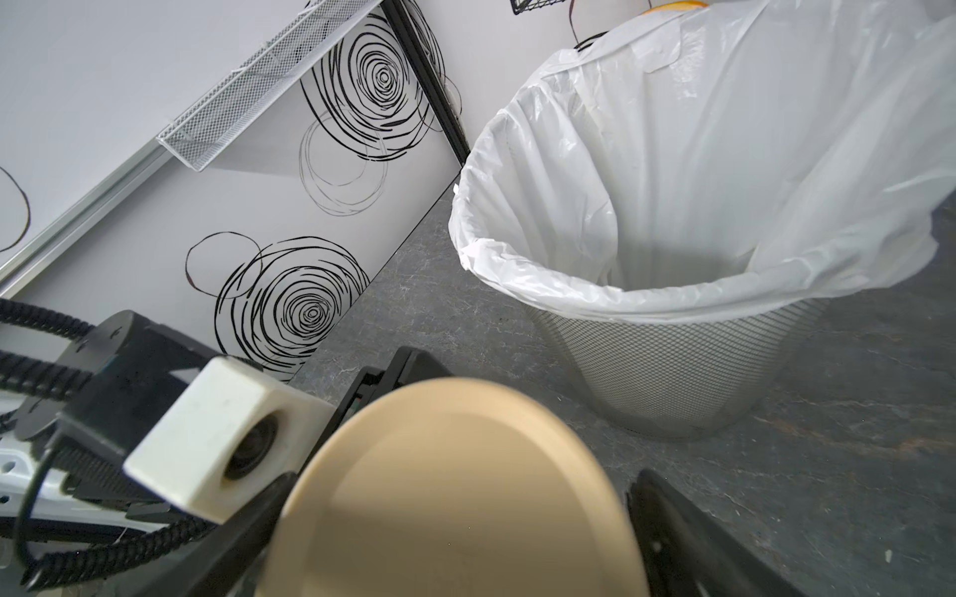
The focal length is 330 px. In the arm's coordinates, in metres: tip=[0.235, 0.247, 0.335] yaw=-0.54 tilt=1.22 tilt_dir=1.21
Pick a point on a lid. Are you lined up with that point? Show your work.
Lid: pixel (455, 491)
Where the gripper would land, going straight down: (470, 487)
Offset right in the image ≈ 0.005 m (measured in the arm's xy plane; from this camera angle, the point appears left of the landing spot)
Offset up in the image ≈ -0.005 m
Image right, in the arm's axes = (cos(yaw), sin(yaw)) = (cos(-0.54), sin(-0.54)) = (0.858, -0.514)
Image up, in the arm's axes = (-sin(yaw), cos(yaw)) = (0.514, 0.858)
Move = offset right × image right + offset up × image up = 0.005 × (0.858, -0.514) + (-0.005) × (0.514, 0.858) = (0.002, -0.007) m
Goal = tip + move = (0.235, 0.247) + (0.002, -0.007) = (0.237, 0.240) m
Distance to move = √(0.002² + (-0.007)²) = 0.007 m
Lined up (within 0.02 m)? 0.007 < 0.02, so yes
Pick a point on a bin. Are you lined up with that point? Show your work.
Bin: pixel (672, 372)
Where the gripper would land, going straight down: (470, 487)
Offset right in the image ≈ 0.081 m
Offset up in the image ≈ 0.087 m
Image right, in the arm's axes = (cos(yaw), sin(yaw)) = (cos(-0.54), sin(-0.54)) = (0.858, -0.514)
Image up, in the arm's axes = (-sin(yaw), cos(yaw)) = (0.514, 0.858)
Move = offset right × image right + offset up × image up = 0.081 × (0.858, -0.514) + 0.087 × (0.514, 0.858) = (0.114, 0.033) m
Goal = tip + move = (0.235, 0.247) + (0.114, 0.033) = (0.349, 0.280) m
Distance to move = √(0.114² + 0.033²) = 0.119 m
Lined up (within 0.02 m)? 0.119 ≥ 0.02, so no
